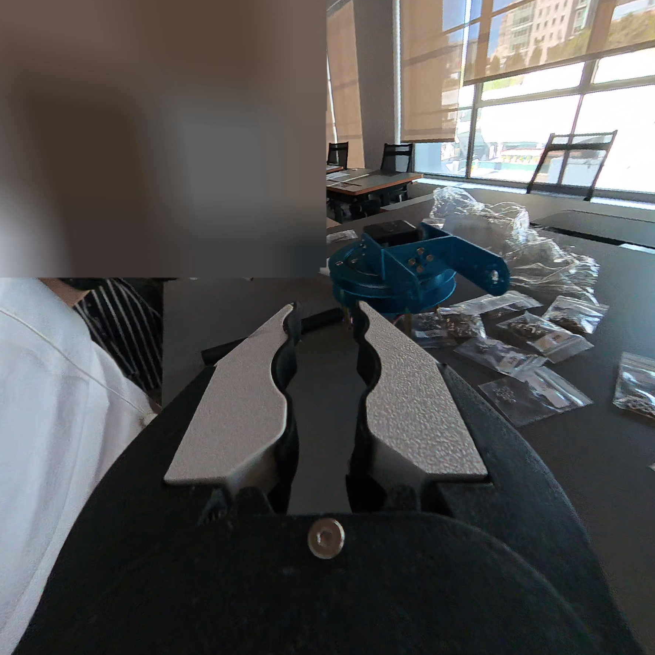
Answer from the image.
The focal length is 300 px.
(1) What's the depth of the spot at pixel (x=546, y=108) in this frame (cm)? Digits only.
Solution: 305.1
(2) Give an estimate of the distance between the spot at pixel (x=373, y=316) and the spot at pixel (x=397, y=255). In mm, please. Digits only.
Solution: 118
